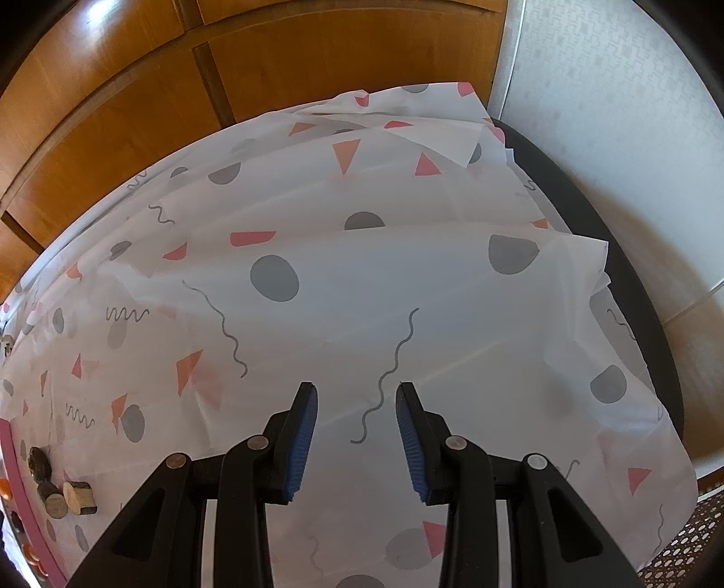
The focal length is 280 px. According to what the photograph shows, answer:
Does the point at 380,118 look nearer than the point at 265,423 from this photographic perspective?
No

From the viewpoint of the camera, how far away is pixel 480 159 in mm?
221

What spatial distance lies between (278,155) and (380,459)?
0.23m

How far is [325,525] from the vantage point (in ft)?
0.41

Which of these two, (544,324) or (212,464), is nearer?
(212,464)

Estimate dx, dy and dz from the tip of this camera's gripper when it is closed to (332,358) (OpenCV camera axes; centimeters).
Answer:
(-1.5, -1.1, 3.3)

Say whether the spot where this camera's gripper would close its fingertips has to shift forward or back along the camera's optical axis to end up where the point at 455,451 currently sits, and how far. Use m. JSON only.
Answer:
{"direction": "back", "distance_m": 0.058}

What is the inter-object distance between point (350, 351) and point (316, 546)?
124mm

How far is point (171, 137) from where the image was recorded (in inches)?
8.93

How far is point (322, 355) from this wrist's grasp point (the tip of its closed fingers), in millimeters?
42

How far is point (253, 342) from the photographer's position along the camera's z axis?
17.1 cm

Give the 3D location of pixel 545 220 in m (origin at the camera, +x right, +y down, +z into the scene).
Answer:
(0.177, -0.089, 0.206)

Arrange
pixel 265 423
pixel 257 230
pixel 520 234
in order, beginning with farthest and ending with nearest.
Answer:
pixel 257 230 → pixel 265 423 → pixel 520 234

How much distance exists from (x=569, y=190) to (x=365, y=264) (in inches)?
11.02

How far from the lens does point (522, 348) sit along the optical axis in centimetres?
15.5

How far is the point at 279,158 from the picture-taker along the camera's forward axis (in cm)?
19.9

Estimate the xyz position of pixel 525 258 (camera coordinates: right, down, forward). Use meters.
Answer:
(0.092, -0.031, 0.129)

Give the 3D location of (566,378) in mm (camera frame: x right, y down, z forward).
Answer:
(140, 42, 142)

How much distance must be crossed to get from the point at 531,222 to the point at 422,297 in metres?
0.15

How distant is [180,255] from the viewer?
0.19 metres

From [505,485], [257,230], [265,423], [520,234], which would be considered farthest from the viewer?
[257,230]

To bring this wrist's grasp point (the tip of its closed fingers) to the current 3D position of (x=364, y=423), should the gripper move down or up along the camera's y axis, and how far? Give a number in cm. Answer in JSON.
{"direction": "down", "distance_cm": 2.4}

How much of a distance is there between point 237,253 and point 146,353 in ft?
0.38

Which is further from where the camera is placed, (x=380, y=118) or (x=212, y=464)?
(x=380, y=118)

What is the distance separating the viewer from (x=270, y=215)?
208 mm

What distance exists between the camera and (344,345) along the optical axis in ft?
0.54

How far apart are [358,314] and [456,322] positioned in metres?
0.06
